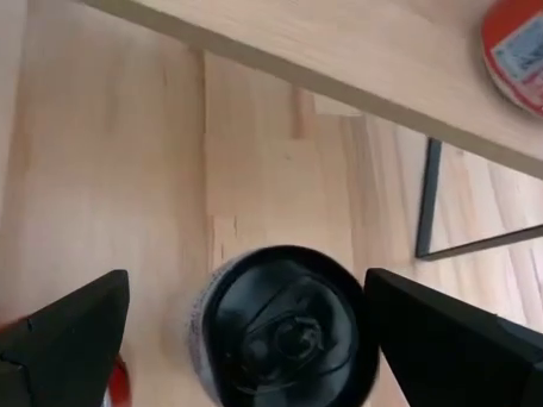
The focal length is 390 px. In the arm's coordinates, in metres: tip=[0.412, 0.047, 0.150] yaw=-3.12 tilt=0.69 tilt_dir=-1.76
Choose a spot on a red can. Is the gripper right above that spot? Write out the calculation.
Red can: pixel (540, 31)
Spot straight below the gripper: (245, 286)
Error right in the image ≈ 0.108 m
Error up in the image ≈ 0.092 m
Image right, in the arm's axes = (cos(yaw), sin(yaw)) = (cos(-3.12), sin(-3.12)) = (-1.000, -0.022)
Image up, in the arm's axes = (-sin(yaw), cos(yaw)) = (0.022, -1.000)
Move = error right · image right + error up · image up = 0.108 · (-1.000, -0.022) + 0.092 · (0.022, -1.000) = (-0.106, -0.094) m
New position = tip + move = (0.412, 0.047) + (-0.106, -0.094) = (0.306, -0.047) m
Length of the move = √((-0.106)² + (-0.094)²) = 0.142 m
Lined up (within 0.02 m)? 0.142 ≥ 0.02, so no
